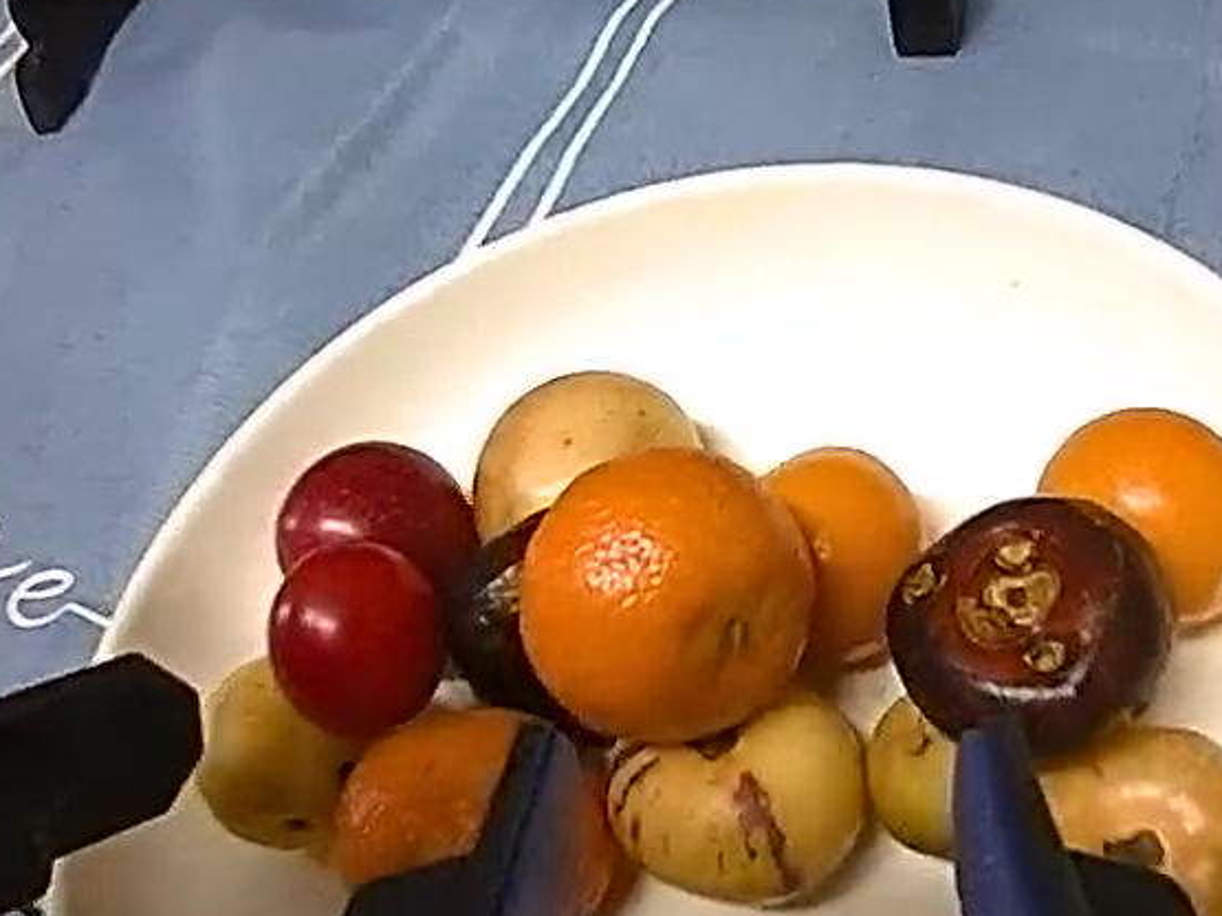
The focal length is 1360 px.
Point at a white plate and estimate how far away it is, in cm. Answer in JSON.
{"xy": [952, 326], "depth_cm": 26.4}
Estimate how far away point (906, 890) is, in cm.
21.5
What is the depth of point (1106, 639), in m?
0.183
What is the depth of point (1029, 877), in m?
0.093
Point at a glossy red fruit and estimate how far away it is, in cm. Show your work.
Pixel: (351, 646)
Edges: (355, 542), (355, 738)
Size in pixels = 738 - 542 = 196 px
Real size ≈ 3.3 cm
Depth = focal length × real size / size in pixels = 1360 × 3.3 / 196 = 22.9 cm
